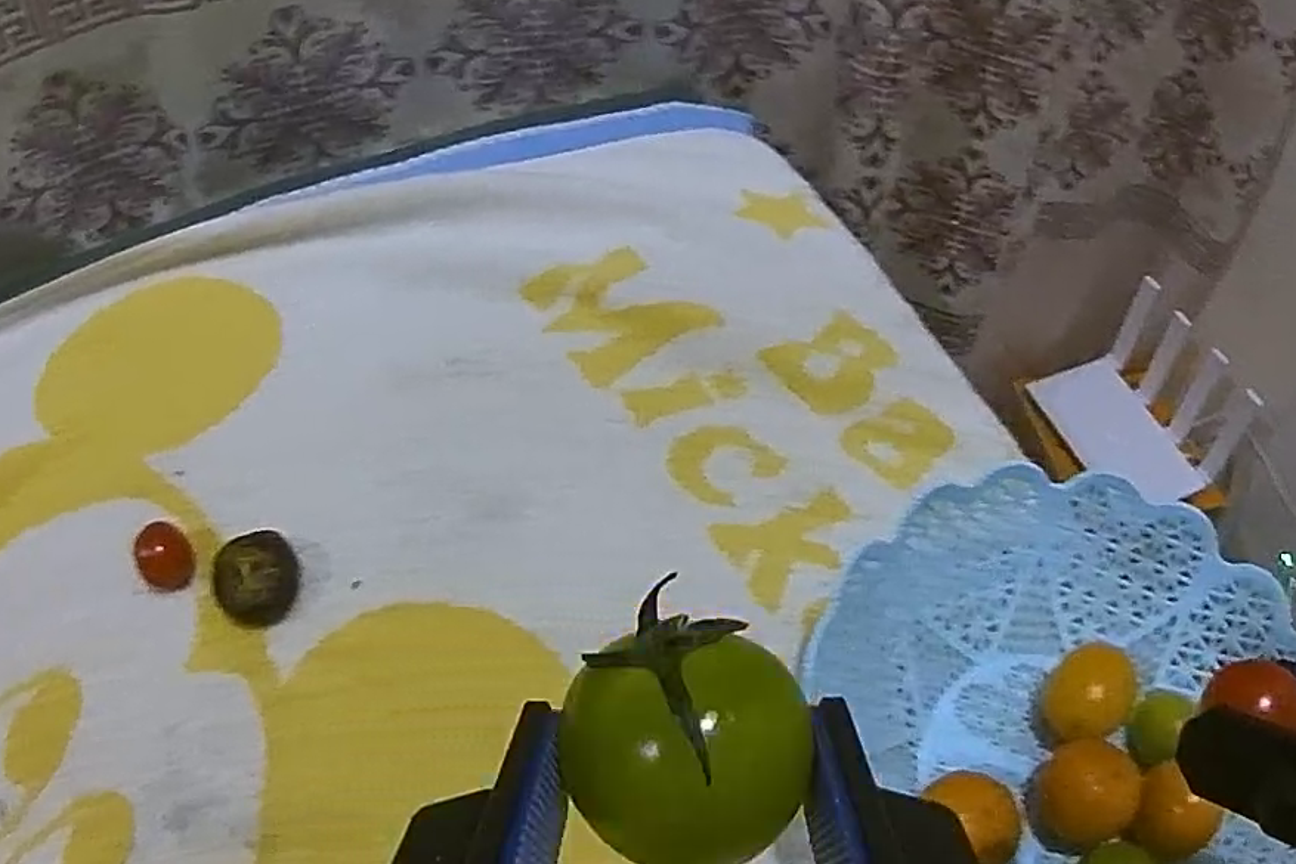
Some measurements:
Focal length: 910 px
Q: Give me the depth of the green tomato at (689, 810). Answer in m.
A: 0.105m
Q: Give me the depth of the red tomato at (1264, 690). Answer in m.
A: 0.145m
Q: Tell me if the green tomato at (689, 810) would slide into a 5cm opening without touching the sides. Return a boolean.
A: true
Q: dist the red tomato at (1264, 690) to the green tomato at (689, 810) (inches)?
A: 4.6in
